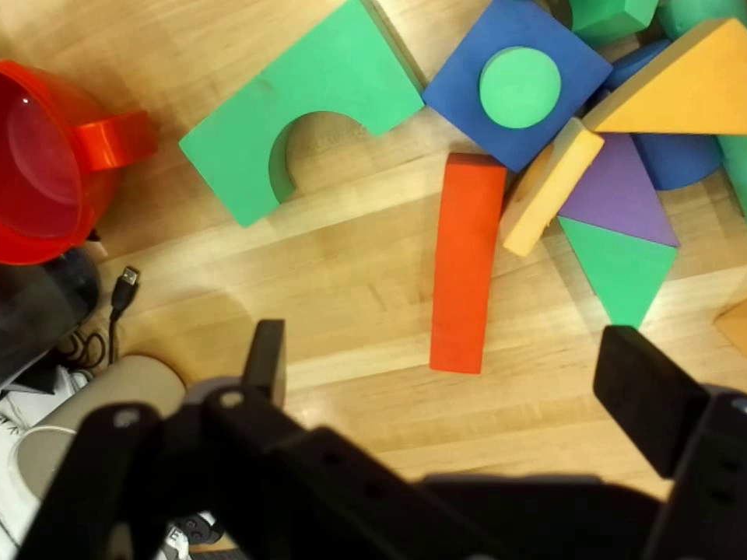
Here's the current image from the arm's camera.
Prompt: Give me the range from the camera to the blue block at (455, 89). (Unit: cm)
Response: Roughly 33 cm from the viewpoint.

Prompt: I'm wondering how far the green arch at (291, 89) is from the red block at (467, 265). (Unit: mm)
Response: That's roughly 159 mm.

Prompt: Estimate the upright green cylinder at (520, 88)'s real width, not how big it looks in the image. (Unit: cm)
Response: Approximately 4 cm.

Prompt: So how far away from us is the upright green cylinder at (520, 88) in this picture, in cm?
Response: It's 28 cm away.

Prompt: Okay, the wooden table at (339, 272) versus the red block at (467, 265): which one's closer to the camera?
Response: I'd say the red block.

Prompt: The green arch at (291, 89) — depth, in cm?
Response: Roughly 35 cm.

